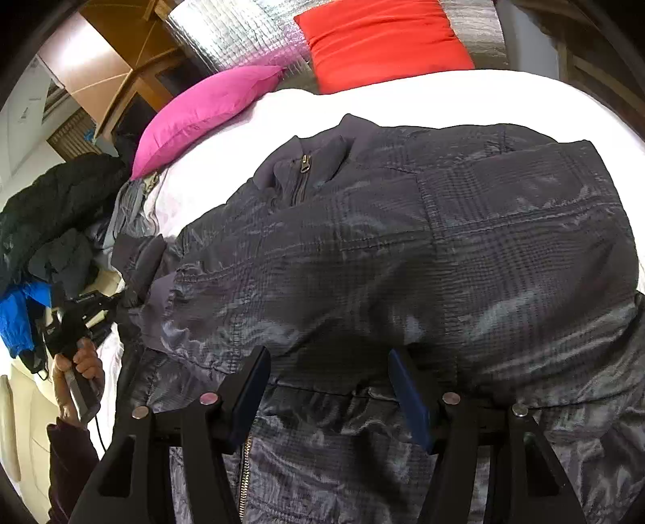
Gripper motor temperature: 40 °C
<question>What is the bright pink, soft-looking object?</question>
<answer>A pillow</answer>
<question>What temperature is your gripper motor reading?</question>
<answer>My gripper motor is reading 40 °C.</answer>
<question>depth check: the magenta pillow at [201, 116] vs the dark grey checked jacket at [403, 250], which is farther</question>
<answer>magenta pillow</answer>
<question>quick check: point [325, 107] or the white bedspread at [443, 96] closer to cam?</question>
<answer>white bedspread at [443, 96]</answer>
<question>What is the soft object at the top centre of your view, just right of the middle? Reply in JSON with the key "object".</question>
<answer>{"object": "red pillow"}</answer>
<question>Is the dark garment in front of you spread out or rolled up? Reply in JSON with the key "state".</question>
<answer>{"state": "spread out"}</answer>
